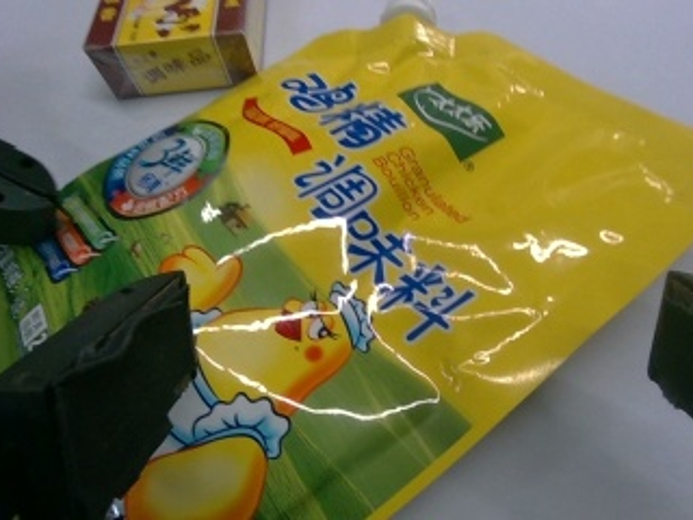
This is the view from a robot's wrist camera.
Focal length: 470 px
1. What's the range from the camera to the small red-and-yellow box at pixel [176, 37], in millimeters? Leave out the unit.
176
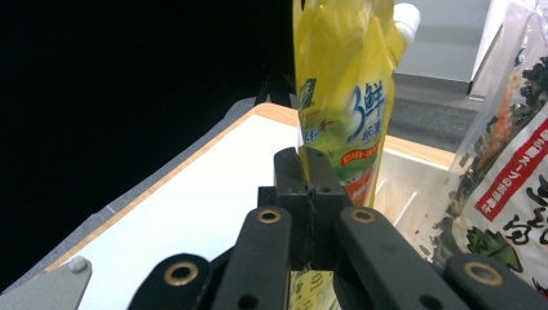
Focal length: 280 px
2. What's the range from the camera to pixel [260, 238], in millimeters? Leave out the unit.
64
